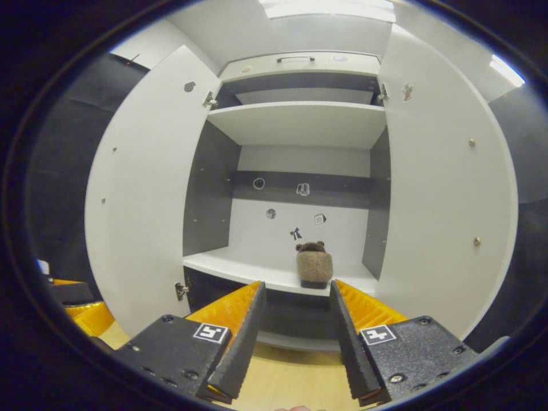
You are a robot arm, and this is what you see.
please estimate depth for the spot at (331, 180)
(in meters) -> Around 0.562 m.
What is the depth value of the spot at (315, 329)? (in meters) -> Around 0.374 m.
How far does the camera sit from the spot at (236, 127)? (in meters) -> Around 0.511 m.
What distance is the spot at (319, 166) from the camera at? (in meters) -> Around 0.576 m.
